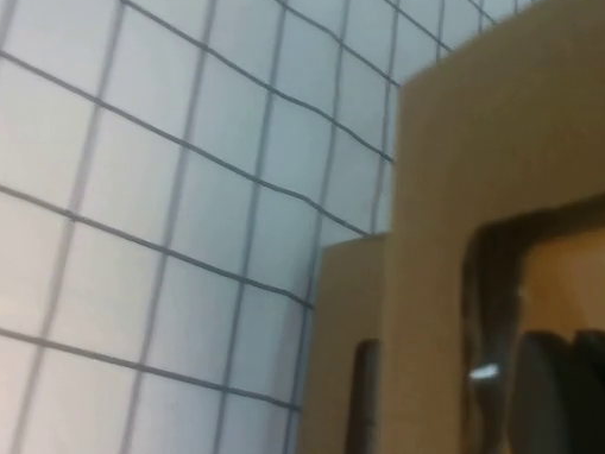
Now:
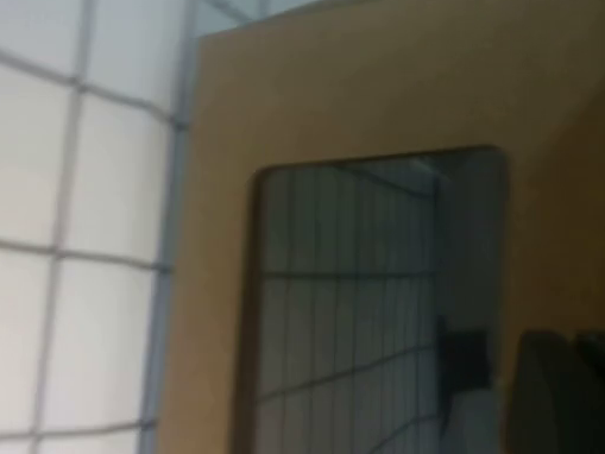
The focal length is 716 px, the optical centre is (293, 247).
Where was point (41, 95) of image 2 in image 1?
[216, 287]
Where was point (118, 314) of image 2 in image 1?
[250, 442]
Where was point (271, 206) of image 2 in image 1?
[363, 371]
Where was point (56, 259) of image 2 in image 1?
[213, 398]
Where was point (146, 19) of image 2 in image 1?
[288, 235]
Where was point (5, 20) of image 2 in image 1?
[200, 240]
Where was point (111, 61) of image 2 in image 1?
[262, 263]
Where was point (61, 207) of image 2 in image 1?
[220, 362]
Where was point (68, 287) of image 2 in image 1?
[219, 418]
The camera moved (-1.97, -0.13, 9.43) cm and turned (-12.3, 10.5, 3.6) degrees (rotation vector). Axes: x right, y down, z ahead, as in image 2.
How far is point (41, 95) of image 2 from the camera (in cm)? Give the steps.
Same point in image 1: (216, 287)
Lens distortion: small
Without the rotation = (216, 287) rotated by (12.3, -10.5, -3.6) degrees = (75, 140)
Parallax in y = 140 - 95 = 45 px
Pixels from centre = 140 - 247 = -107 px
Depth = (focal length × move down - pixels from centre × move ahead) / parallax = (716 × (-0.13) - (-107) × 9.43) / 45 = (-93.08 - (-1009.01)) / 45 = 915.93 / 45 = 20.4 cm
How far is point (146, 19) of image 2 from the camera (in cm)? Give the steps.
Same point in image 1: (288, 235)
Lens distortion: small
Without the rotation = (288, 235) rotated by (12.3, -10.5, -3.6) degrees = (147, 81)
Parallax in y = 81 - 19 = 62 px
Pixels from centre = 81 - 247 = -166 px
Depth = (focal length × move down - pixels from centre × move ahead) / parallax = (716 × (-0.13) - (-166) × 9.43) / 62 = (-93.08 - (-1565.38)) / 62 = 1472.3 / 62 = 23.7 cm
